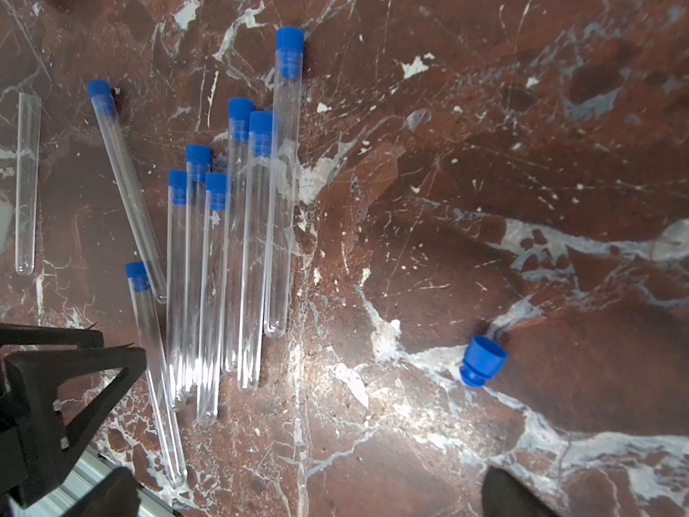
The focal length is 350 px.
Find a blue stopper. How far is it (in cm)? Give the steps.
Pixel: (484, 360)
Edge pixels: (465, 384), (494, 341)
Apparent span = √((494 − 465)² + (384 − 341)²) = 52 px
Real span ≈ 2.3 cm
Distance from the camera = focal length × real span / apparent span = 350 × 2.3 / 52 = 15.5 cm
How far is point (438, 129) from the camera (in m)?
0.17
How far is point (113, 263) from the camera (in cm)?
28.7
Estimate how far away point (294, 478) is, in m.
0.23
